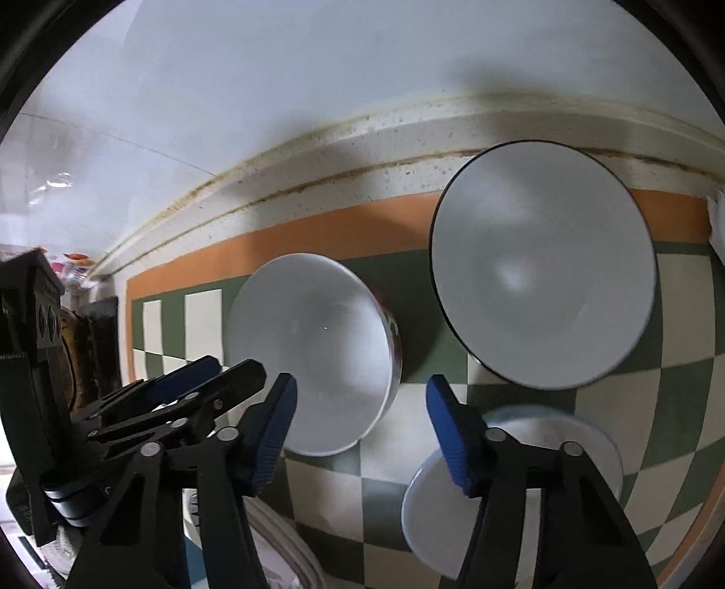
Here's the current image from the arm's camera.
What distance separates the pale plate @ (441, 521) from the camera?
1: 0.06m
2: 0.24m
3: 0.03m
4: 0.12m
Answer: 4
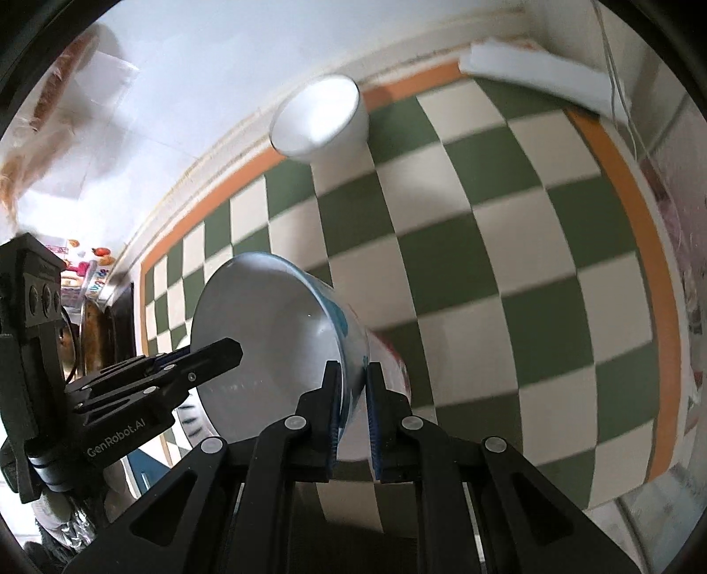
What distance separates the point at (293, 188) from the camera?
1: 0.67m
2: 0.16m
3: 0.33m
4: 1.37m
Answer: 3
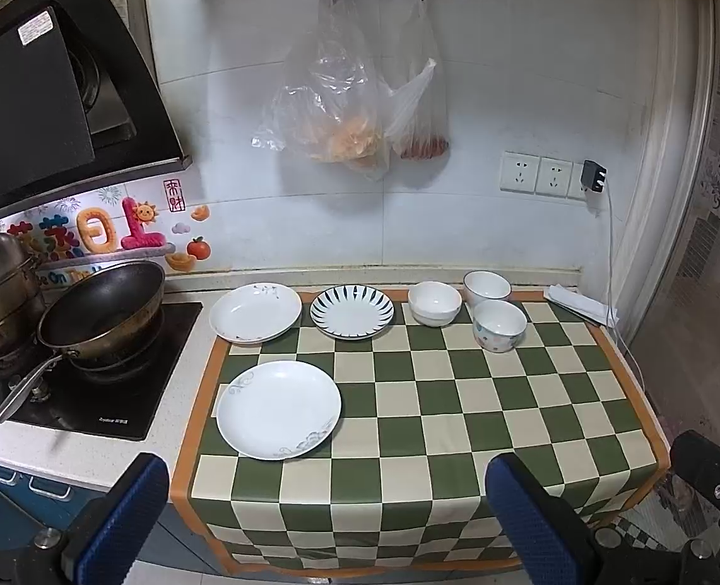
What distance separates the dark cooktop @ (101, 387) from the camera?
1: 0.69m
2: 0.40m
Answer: 1
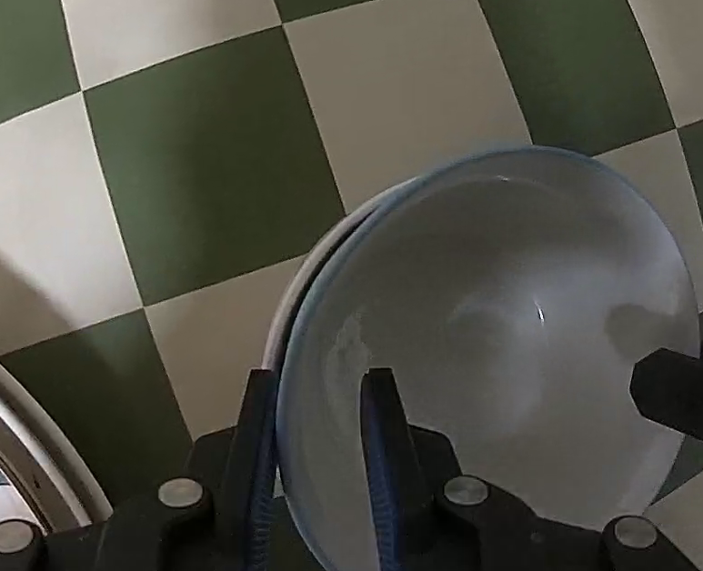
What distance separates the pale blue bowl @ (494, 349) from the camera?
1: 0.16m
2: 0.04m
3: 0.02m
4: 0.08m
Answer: 1
